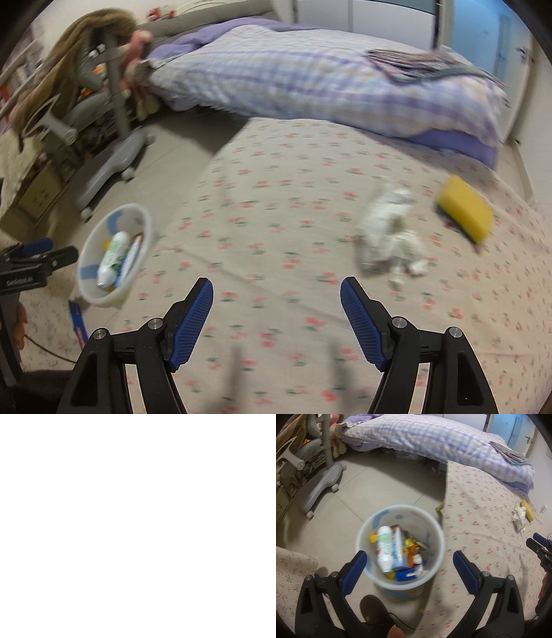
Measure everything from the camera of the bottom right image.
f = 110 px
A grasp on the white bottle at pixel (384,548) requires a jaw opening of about 0.035 meters.
